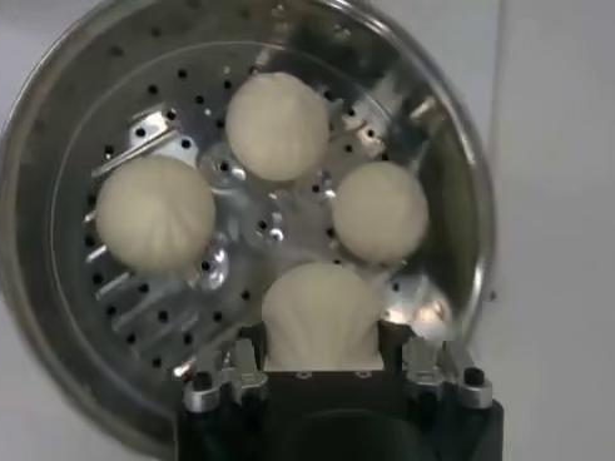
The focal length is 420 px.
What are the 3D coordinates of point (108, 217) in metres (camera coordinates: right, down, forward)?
(-0.121, -0.008, 0.250)

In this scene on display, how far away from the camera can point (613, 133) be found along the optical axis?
582mm

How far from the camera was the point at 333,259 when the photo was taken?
1.049ft

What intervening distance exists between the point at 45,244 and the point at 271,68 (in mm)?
199

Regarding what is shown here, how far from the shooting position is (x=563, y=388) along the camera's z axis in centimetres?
51.4

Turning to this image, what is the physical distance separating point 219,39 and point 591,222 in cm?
53.0

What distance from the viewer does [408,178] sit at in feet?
1.01

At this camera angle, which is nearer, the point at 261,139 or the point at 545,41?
the point at 261,139

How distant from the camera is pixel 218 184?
0.987 ft

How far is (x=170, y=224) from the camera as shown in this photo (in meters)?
0.25

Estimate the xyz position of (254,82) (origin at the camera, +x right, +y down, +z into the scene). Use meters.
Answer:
(-0.036, -0.100, 0.281)

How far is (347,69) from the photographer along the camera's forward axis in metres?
0.32

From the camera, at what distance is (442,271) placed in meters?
0.30

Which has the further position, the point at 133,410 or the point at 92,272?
the point at 92,272

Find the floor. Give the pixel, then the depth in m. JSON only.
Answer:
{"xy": [170, 295], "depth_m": 0.284}

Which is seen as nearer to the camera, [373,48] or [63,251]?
[63,251]

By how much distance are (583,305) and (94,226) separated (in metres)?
0.58

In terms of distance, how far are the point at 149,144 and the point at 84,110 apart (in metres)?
0.04
